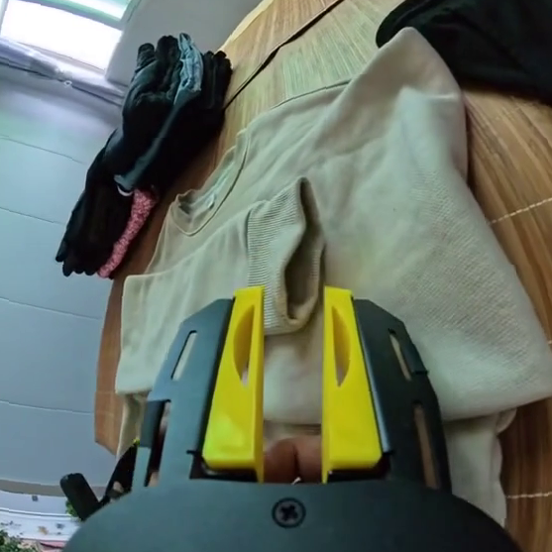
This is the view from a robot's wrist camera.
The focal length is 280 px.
depth at the point at (197, 183):
44 cm
depth at the point at (448, 104):
12 cm
depth at the point at (60, 286):
119 cm
depth at the point at (131, 271):
68 cm
depth at the point at (65, 388):
104 cm
depth at the point at (338, 463):
5 cm
the point at (143, 190) depth value:
58 cm
